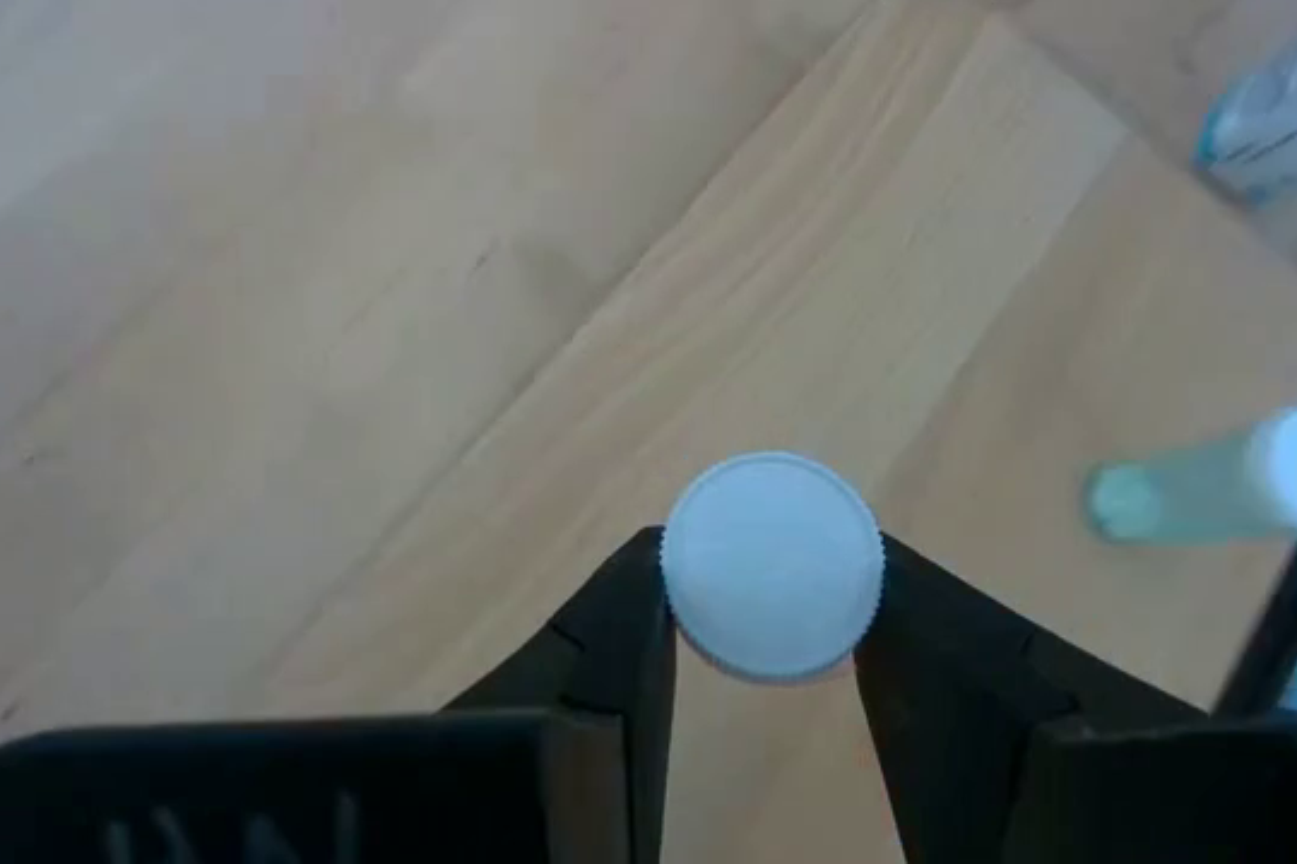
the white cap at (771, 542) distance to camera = 92 millimetres.
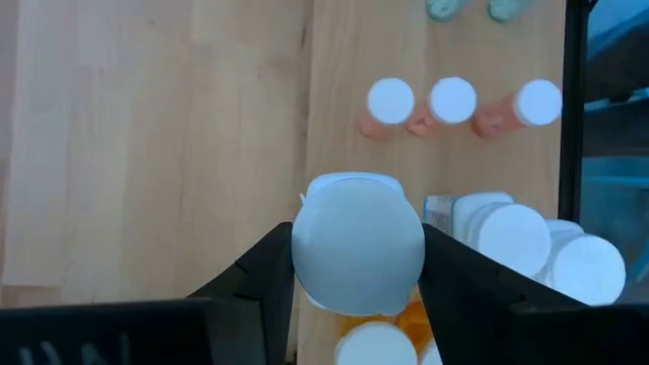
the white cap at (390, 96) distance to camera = 185 millimetres.
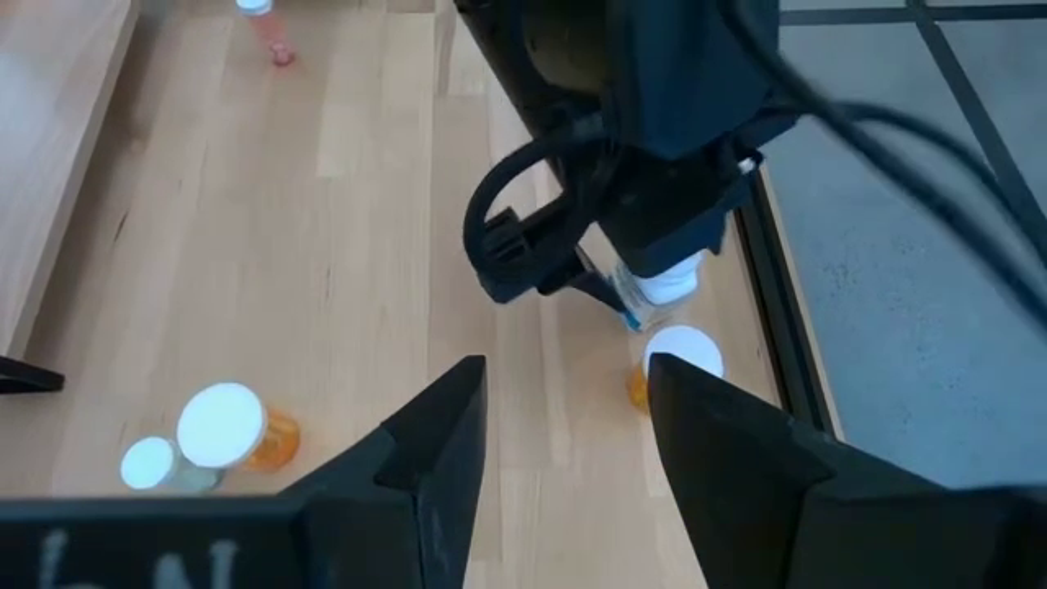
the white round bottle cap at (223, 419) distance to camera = 286 millimetres.
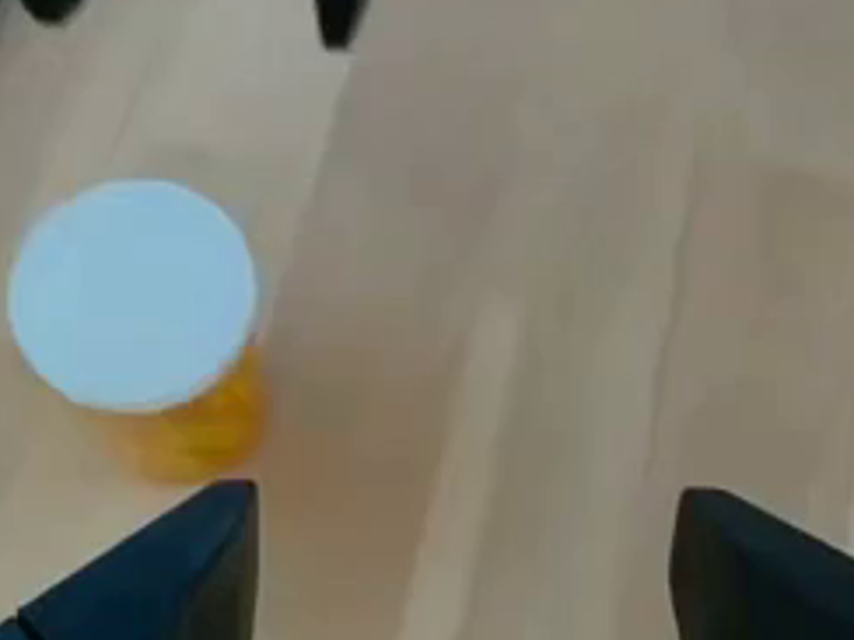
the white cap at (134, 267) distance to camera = 206 millimetres.
